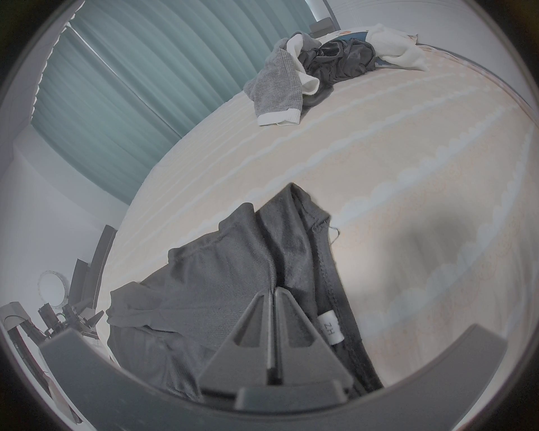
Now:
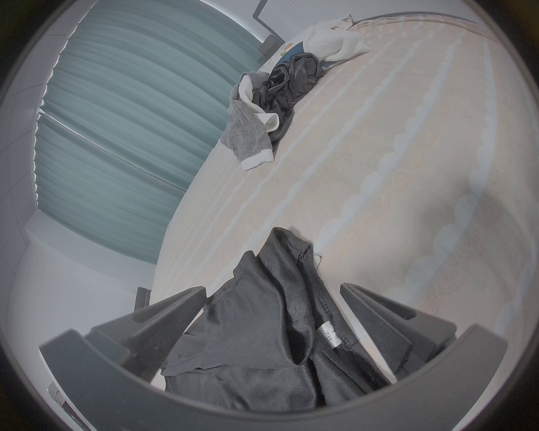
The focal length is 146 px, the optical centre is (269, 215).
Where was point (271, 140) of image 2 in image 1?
[302, 103]
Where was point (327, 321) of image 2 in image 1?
[330, 311]
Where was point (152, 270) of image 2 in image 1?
[123, 210]
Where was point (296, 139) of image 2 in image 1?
[331, 111]
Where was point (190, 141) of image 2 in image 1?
[205, 88]
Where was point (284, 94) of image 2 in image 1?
[329, 69]
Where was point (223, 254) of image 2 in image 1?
[208, 205]
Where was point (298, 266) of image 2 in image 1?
[309, 237]
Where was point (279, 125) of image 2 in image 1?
[316, 93]
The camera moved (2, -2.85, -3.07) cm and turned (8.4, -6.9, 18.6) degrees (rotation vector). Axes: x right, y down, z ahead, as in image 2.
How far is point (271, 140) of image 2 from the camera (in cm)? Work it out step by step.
Match in image 1: (302, 103)
Lens distortion: too large to triangulate
Depth ~ 26.2 cm
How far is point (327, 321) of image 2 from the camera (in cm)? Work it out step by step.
Match in image 1: (330, 311)
Lens distortion: too large to triangulate
Depth ~ 9.2 cm
